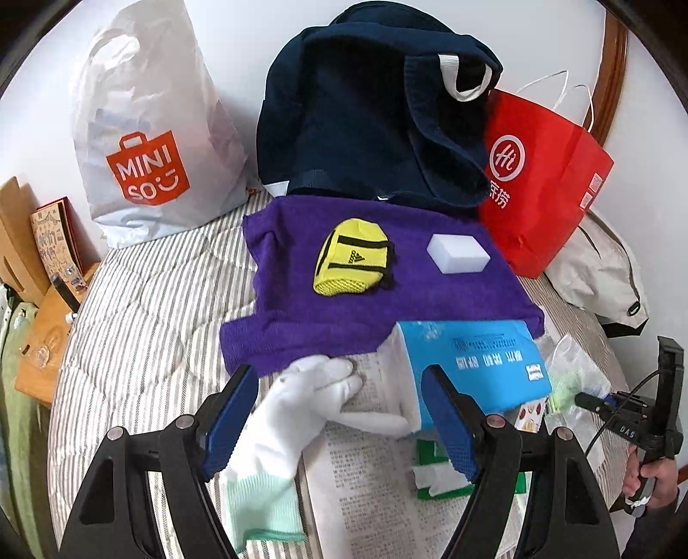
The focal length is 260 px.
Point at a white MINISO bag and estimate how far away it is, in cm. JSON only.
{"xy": [146, 142], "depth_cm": 17.5}
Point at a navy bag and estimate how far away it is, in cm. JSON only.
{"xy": [366, 129], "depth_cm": 34.6}
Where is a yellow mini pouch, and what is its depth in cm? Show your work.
Pixel: (353, 264)
Opposite edges: (318, 256), (391, 260)
Span in pixels = sqrt((391 - 318)^2 + (260 - 256)^2) = 73 px
Actual span ≈ 8.2 cm
Depth = focal length * actual span / span in pixels = 260 * 8.2 / 73 = 29.2 cm
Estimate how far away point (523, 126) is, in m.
0.274
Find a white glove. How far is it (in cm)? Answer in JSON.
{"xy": [301, 400], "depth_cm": 17.1}
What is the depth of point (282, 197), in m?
0.329
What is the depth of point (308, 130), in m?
0.341
